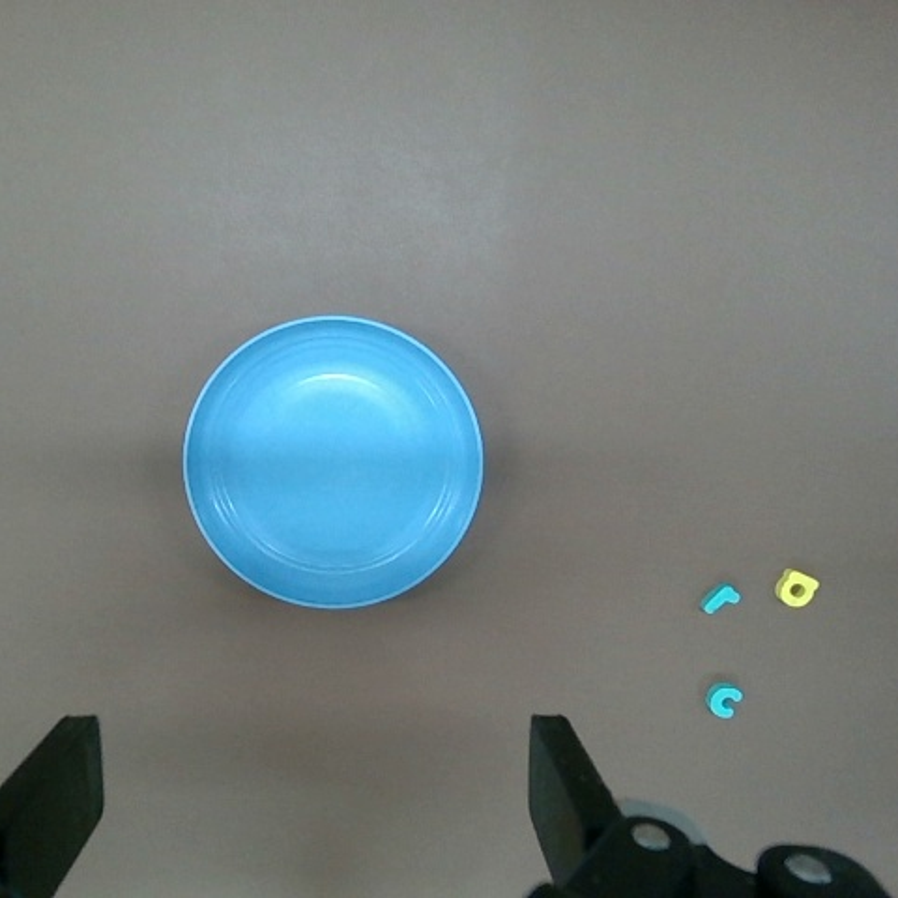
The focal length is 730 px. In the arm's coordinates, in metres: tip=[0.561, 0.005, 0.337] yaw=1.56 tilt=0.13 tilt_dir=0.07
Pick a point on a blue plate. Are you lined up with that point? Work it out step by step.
Blue plate: pixel (333, 444)
Going straight down, the gripper lands at: (342, 440)
Error right in the image ≈ -0.006 m
Error up in the image ≈ -0.003 m
Image right, in the arm's axes = (cos(yaw), sin(yaw)) = (cos(1.56), sin(1.56)) = (0.011, 1.000)
Image up, in the arm's axes = (-sin(yaw), cos(yaw)) = (-1.000, 0.011)
Move = error right · image right + error up · image up = -0.006 · (0.011, 1.000) + (-0.003) · (-1.000, 0.011) = (0.003, -0.006) m
Goal = tip + move = (0.561, 0.005) + (0.003, -0.006) = (0.564, -0.001) m
Distance to move = √(0.003² + (-0.006)²) = 0.007 m
Lined up (within 0.02 m)? 0.007 < 0.02, so yes
